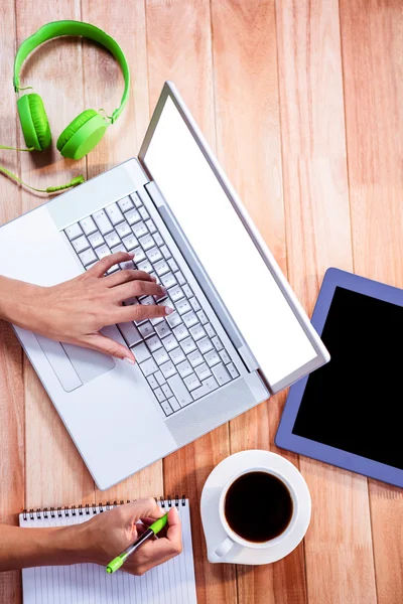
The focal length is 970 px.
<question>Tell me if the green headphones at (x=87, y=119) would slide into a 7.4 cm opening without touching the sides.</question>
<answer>No.</answer>
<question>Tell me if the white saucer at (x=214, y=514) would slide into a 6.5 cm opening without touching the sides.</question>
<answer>No.</answer>
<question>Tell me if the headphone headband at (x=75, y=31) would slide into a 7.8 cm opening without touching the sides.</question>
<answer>No.</answer>
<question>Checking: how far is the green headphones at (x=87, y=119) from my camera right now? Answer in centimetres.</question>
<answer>126.3 cm.</answer>
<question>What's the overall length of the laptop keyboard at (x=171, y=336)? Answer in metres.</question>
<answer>0.274 m.</answer>
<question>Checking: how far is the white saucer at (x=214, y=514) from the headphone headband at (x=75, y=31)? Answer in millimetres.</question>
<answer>676 mm.</answer>
